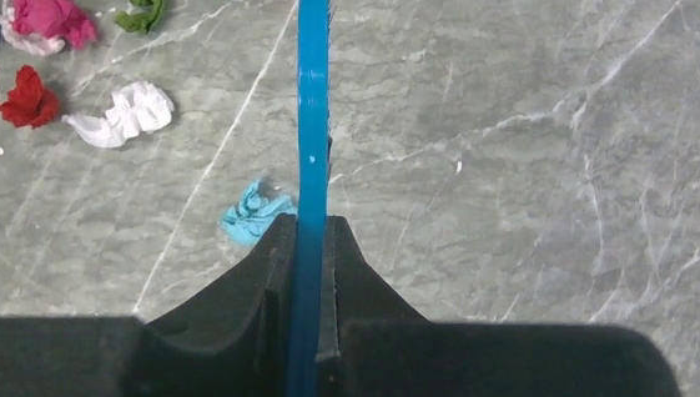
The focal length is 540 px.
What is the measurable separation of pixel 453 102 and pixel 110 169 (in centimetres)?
24.9

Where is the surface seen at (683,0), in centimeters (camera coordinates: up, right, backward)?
(14.3, 24.0, -38.5)

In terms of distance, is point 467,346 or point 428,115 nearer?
point 467,346

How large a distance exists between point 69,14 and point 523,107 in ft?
1.053

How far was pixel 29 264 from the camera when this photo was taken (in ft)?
1.252

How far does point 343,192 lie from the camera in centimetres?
38.5

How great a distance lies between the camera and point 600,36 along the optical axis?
38.5 centimetres

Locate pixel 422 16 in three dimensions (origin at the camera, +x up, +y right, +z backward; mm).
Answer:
(130, 52, -380)

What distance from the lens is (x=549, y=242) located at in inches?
15.37

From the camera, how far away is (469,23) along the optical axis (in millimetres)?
382

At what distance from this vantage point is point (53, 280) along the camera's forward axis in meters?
0.383

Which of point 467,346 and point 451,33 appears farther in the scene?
point 451,33

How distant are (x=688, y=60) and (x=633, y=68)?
0.040 metres

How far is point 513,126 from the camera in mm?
386

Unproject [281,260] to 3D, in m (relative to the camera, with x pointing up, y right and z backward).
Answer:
(-0.012, -0.014, -0.110)

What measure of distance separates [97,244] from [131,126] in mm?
89

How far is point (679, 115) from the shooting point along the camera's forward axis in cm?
38.9

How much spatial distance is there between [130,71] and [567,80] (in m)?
0.313

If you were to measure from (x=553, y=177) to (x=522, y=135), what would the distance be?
3.7 centimetres

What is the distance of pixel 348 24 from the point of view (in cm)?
37.9

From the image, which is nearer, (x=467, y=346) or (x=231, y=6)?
(x=467, y=346)
